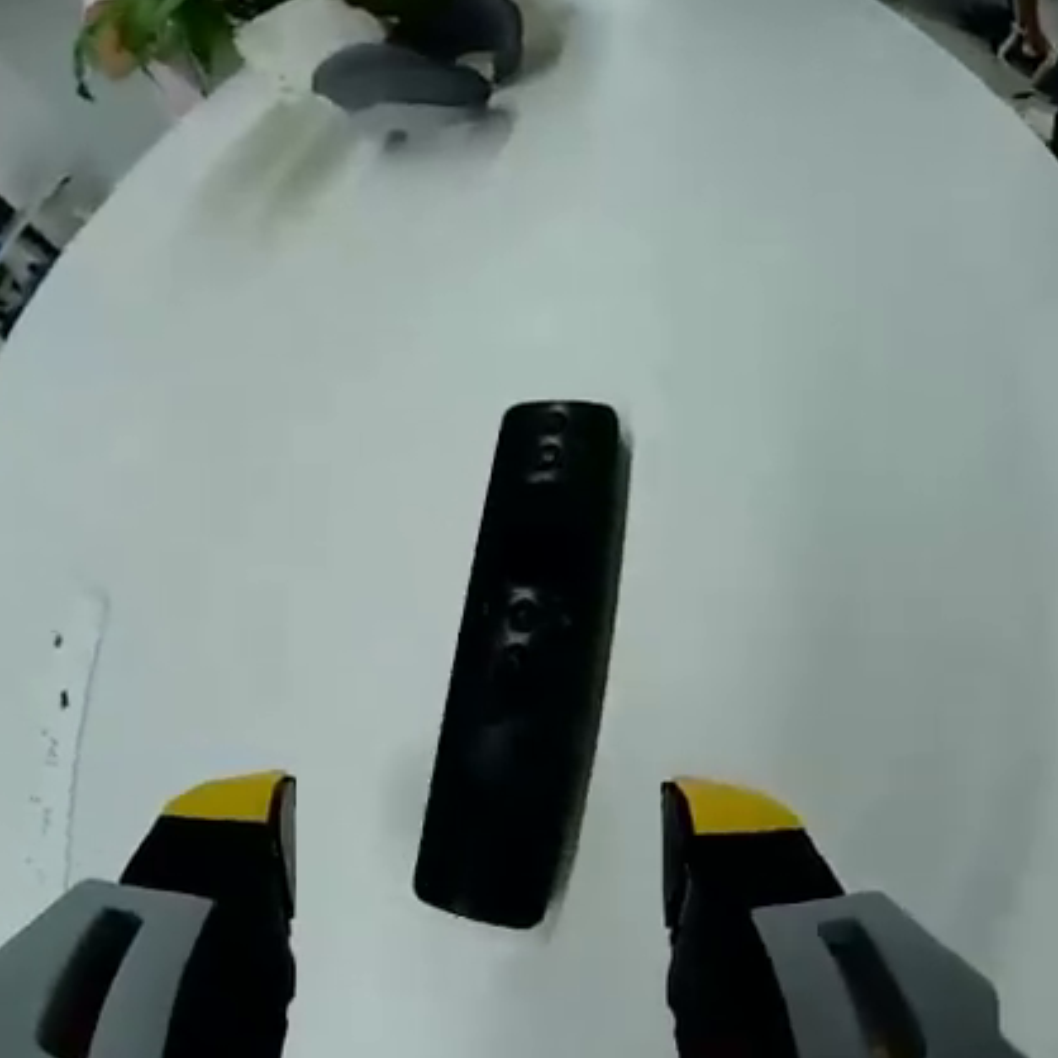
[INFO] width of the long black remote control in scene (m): 0.041
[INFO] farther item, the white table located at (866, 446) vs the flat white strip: flat white strip
